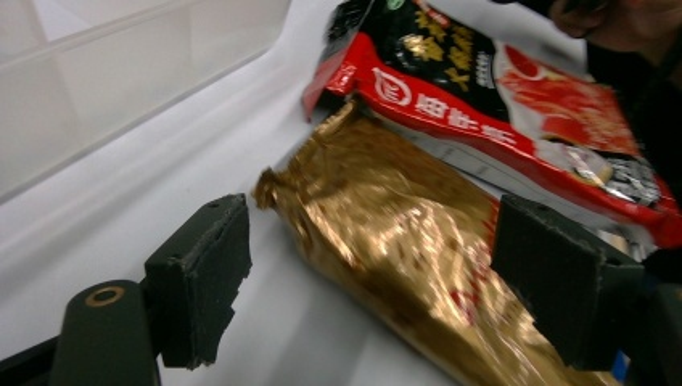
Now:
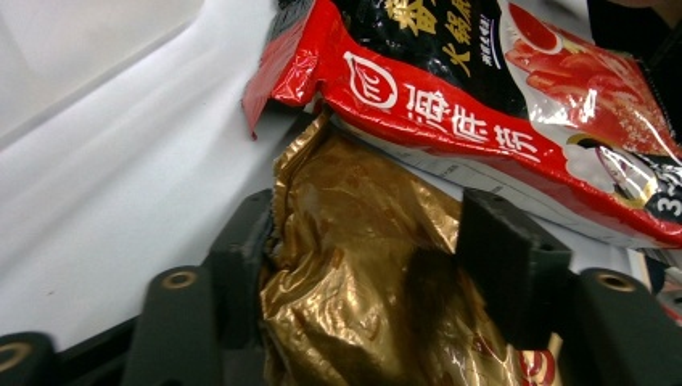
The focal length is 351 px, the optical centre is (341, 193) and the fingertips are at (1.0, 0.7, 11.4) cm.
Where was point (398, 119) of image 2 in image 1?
[409, 111]
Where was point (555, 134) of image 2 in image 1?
[530, 133]
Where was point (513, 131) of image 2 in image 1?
[497, 129]
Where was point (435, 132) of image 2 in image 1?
[436, 122]
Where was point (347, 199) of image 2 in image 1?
[362, 155]
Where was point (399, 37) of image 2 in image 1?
[414, 62]
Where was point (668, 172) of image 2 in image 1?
[621, 164]
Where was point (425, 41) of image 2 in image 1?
[434, 64]
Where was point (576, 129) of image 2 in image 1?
[548, 130]
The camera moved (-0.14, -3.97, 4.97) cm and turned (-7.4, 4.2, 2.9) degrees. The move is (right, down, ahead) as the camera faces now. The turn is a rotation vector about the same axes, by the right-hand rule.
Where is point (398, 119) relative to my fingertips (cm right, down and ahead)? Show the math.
Same point in image 1: (409, 111)
Lens distortion: small
With the camera's turn undone = (409, 111) rotated by (7.4, -4.2, -2.9) degrees = (379, 60)
Disparity in y = 60 - 119 = -59 px
Pixels from centre = 60 - 193 = -133 px
Depth = (focal length * move down - pixels from centre * move ahead) / disparity = (351 * (-3.97) - (-133) * 4.97) / (-59) = (-1393.47 - (-661.01)) / (-59) = -732.46 / (-59) = 12.4 cm
Right of the camera = (x - centre x) * depth / focal length = (398 - 341) * 12.4 / 351 = 2.0 cm
Down from the camera = (y - centre y) * depth / focal length = (119 - 193) * 12.4 / 351 = -2.6 cm
Offset = (right, down, depth) - fingertips = (2.0, -2.6, 12.4) - (1.0, 0.7, 11.4) = (1.0, -3.3, 1.0) cm
Between the fingers? no
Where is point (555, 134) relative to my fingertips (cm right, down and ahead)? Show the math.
Same point in image 1: (530, 133)
Lens distortion: small
With the camera's turn undone = (530, 133) rotated by (7.4, -4.2, -2.9) degrees = (499, 79)
Disparity in x = 499 - 555 = -56 px
Pixels from centre = 499 - 341 = 158 px
Depth = (focal length * move right - pixels from centre * move ahead) / disparity = (351 * (-0.14) - 158 * 4.97) / (-56) = (-49.14 - 785.26) / (-56) = -834.4 / (-56) = 14.9 cm
Right of the camera = (x - centre x) * depth / focal length = (555 - 341) * 14.9 / 351 = 9.1 cm
Down from the camera = (y - centre y) * depth / focal length = (134 - 193) * 14.9 / 351 = -2.5 cm
Offset = (right, down, depth) - fingertips = (9.1, -2.5, 14.9) - (1.0, 0.7, 11.4) = (8.1, -3.2, 3.5) cm
Between the fingers? no
